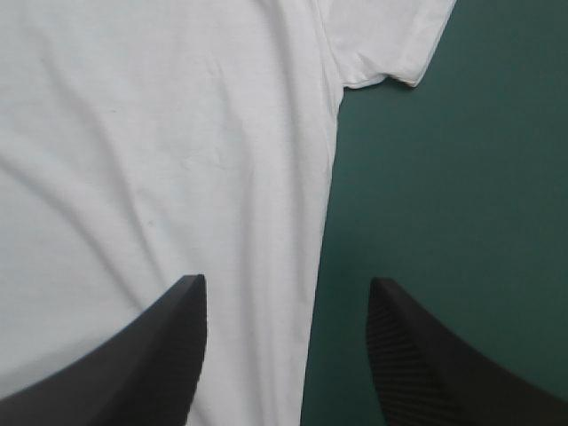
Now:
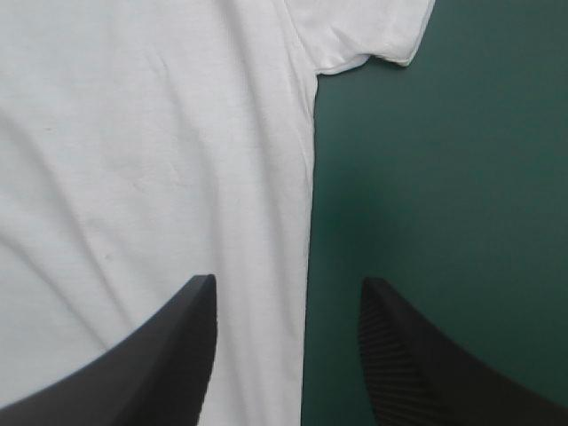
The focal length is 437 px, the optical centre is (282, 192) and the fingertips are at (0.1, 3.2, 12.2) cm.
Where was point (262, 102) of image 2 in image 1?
[298, 102]
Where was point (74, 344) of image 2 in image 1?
[109, 299]
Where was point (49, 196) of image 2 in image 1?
[105, 167]
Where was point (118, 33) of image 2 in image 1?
[183, 40]
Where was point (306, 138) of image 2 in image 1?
[331, 134]
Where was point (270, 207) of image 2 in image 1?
[295, 190]
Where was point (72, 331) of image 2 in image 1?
[106, 290]
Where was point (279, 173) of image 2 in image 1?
[306, 161]
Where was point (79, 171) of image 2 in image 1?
[135, 148]
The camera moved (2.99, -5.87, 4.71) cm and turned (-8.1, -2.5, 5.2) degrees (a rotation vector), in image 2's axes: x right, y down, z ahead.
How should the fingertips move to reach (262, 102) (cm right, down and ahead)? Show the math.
Match in image 1: (298, 102)
Lens distortion: small
With the camera's turn undone = (298, 102) rotated by (8.1, 2.5, -5.2) degrees = (307, 33)
Parallax in y = 33 − 102 = -69 px
Pixels from centre = 33 − 192 = -159 px
Depth = (focal length × move down − pixels from centre × move ahead) ÷ parallax = (437 × (-5.87) − (-159) × 4.71) ÷ (-69) = (-2565.19 − (-748.89)) ÷ (-69) = -1816.3 ÷ (-69) = 26.3 cm
Right of the camera = (x − centre x) × depth ÷ focal length = (262 − 282) × 26.3 ÷ 437 = -1.2 cm
Down from the camera = (y − centre y) × depth ÷ focal length = (102 − 192) × 26.3 ÷ 437 = -5.4 cm
Offset = (right, down, depth) − fingertips = (-1.2, -5.4, 26.3) − (0.1, 3.2, 12.2) = (-1.3, -8.6, 14.1) cm
Between the fingers? no
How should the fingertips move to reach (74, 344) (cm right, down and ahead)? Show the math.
Match in image 1: (109, 299)
Lens distortion: small
With the camera's turn undone = (109, 299) rotated by (8.1, 2.5, -5.2) degrees = (142, 248)
Parallax in y = 248 − 344 = -96 px
Pixels from centre = 248 − 192 = 56 px
Depth = (focal length × move down − pixels from centre × move ahead) ÷ parallax = (437 × (-5.87) − 56 × 4.71) ÷ (-96) = (-2565.19 − 263.76) ÷ (-96) = -2828.95 ÷ (-96) = 29.5 cm
Right of the camera ≈ -13.9 cm
Down from the camera ≈ 10.2 cm
Offset = (right, down, depth) − fingertips = (-13.9, 10.2, 29.5) − (0.1, 3.2, 12.2) = (-14.0, 7.0, 17.3) cm
Between the fingers? no
